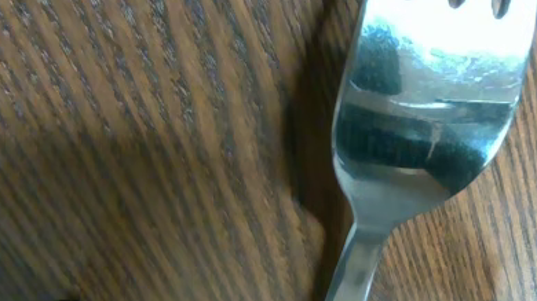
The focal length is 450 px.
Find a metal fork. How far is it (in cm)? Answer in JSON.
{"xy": [434, 68], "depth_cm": 6.4}
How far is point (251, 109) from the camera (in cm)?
8.1
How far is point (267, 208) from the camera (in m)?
0.089
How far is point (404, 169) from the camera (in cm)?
7.0
